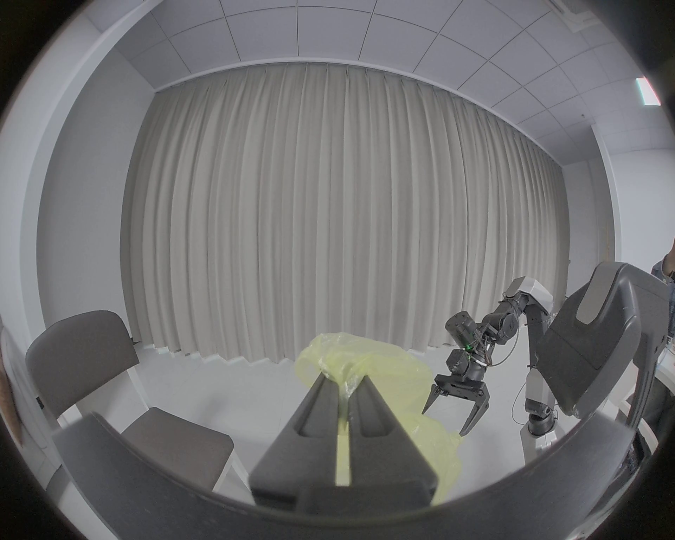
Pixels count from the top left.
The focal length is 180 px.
The spot at pixel (291, 196) appears at a camera distance of 1.29 metres.
The distance between the lens and the spot at pixel (286, 336) is 1.42 metres.
The camera sees the spot at pixel (354, 323) at a depth of 1.43 metres.
The camera's distance to the spot at pixel (352, 196) comes out to 1.31 metres.
The distance from the camera to the spot at pixel (466, 124) is 1.28 metres.
Looking through the camera, the spot at pixel (358, 188) is about 1.31 metres away.
The camera is separated from the spot at pixel (381, 106) by 1.21 metres.
